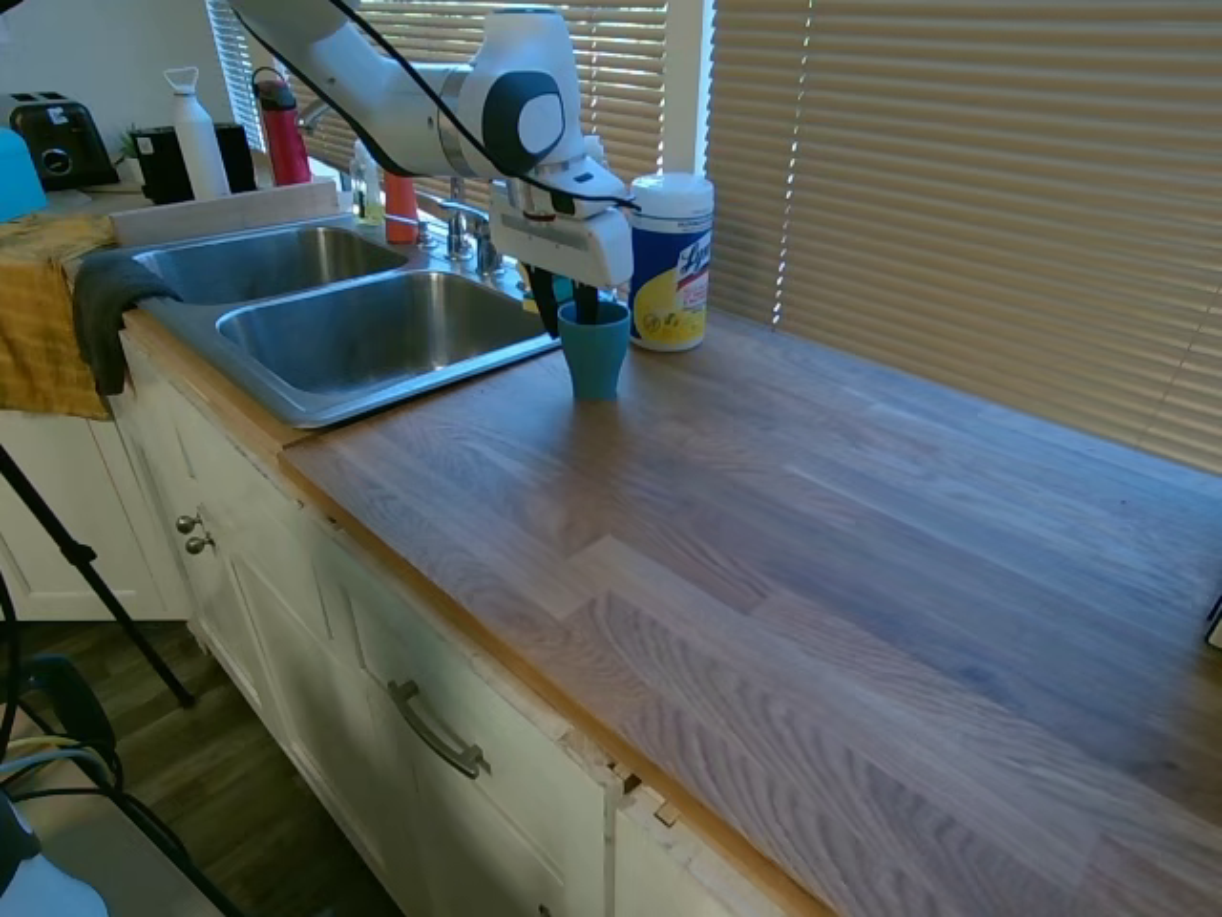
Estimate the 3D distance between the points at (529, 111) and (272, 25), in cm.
21.4
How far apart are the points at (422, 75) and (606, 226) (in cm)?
20.7
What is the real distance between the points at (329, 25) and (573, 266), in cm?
35.1
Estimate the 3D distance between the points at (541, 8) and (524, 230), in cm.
22.1
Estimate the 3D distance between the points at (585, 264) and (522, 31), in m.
0.216
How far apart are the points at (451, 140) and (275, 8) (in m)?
0.197
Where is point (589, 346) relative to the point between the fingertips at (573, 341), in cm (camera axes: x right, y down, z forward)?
1.9, 1.1, -2.8
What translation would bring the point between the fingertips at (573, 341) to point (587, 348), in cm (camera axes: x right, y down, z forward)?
1.7, 1.3, -2.8
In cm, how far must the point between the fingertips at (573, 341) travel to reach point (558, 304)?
4.6
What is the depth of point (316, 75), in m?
0.590
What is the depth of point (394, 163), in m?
0.693
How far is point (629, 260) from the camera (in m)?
0.765
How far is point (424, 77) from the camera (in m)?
0.648
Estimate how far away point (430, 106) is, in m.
0.640
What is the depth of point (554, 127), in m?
0.669
